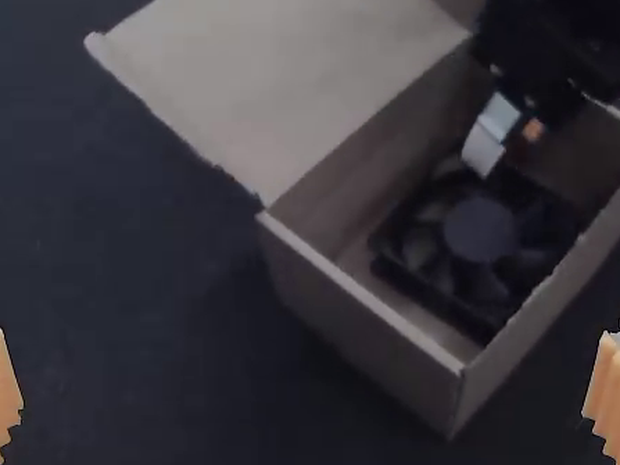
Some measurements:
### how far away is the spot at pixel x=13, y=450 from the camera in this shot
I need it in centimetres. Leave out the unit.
40.2

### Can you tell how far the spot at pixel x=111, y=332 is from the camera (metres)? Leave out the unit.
0.439

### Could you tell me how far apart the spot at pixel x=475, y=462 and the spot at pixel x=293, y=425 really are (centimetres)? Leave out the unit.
9.8

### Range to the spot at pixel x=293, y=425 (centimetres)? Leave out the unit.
39.6

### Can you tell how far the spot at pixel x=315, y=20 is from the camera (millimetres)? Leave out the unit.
415

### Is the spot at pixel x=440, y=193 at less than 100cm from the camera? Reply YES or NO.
YES.

